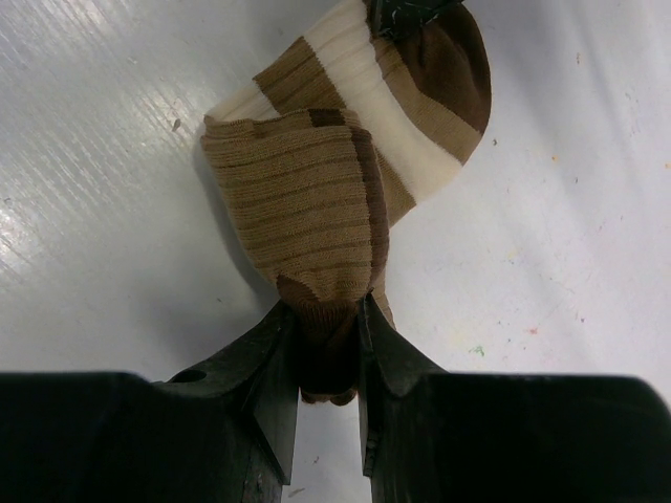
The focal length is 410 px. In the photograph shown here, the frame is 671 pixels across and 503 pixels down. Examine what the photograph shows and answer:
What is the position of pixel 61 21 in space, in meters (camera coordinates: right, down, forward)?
(-0.083, -0.067, 0.120)

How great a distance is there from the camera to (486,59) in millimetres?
174

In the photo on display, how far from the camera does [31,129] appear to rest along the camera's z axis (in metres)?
0.12

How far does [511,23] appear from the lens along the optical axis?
0.20m

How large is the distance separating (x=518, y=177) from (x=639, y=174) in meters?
0.10

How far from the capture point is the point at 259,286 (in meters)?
0.15

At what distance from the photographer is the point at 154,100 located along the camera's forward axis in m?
0.13

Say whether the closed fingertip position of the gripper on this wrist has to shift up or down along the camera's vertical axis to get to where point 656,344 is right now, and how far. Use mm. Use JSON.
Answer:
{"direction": "down", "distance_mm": 46}

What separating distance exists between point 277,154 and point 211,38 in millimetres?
51

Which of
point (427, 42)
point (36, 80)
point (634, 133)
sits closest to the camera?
point (36, 80)

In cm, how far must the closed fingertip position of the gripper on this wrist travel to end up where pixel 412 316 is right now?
5.2

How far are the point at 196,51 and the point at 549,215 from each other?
185 millimetres

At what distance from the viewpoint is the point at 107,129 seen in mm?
127

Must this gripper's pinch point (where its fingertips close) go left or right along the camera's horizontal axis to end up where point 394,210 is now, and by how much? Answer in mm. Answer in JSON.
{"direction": "right", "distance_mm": 26}

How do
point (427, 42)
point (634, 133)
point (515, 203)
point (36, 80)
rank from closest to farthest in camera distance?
point (36, 80) → point (427, 42) → point (515, 203) → point (634, 133)

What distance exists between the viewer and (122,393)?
0.109ft

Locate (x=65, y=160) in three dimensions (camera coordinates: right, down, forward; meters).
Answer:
(-0.084, -0.027, 0.123)

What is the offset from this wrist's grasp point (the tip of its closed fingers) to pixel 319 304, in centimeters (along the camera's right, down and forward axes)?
(-0.2, -0.2, -2.5)

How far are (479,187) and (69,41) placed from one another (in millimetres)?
167

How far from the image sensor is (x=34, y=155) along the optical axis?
12.0 centimetres

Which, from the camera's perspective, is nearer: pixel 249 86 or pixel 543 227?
pixel 249 86

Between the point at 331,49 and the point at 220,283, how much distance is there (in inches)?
3.56

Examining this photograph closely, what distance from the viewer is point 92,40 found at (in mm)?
123

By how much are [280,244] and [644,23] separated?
0.861 ft

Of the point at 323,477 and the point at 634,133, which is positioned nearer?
the point at 323,477

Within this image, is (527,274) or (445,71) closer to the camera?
(445,71)

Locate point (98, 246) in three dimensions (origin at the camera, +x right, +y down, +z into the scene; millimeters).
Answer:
(-78, -1, 129)
